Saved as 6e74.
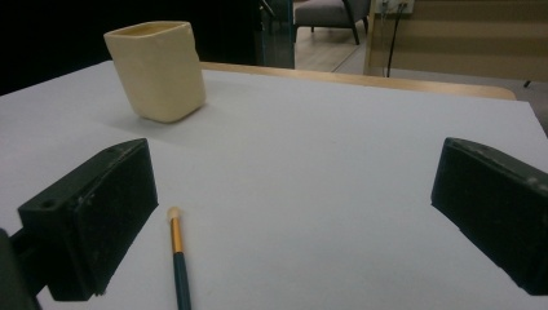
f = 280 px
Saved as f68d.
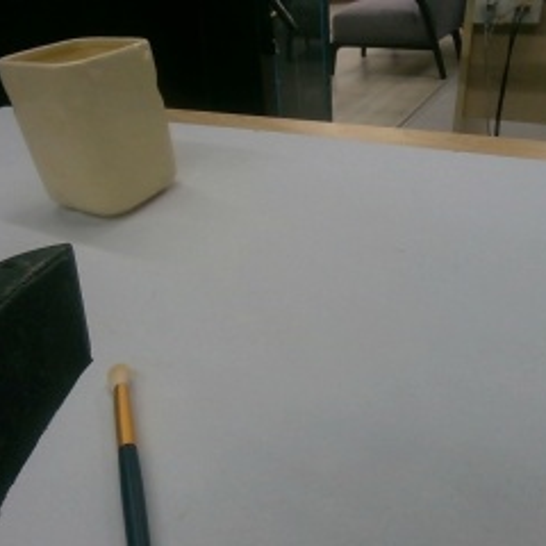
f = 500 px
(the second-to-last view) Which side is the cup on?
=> left
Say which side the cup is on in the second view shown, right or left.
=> left
